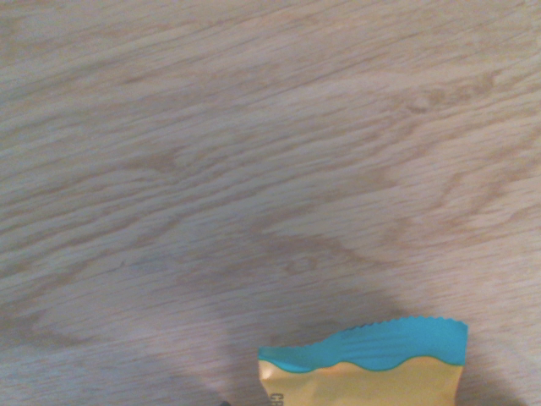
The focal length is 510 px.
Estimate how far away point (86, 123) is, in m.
0.155
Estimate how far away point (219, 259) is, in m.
0.151
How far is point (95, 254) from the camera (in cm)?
15.2
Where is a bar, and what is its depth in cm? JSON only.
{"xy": [363, 368], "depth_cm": 13.2}
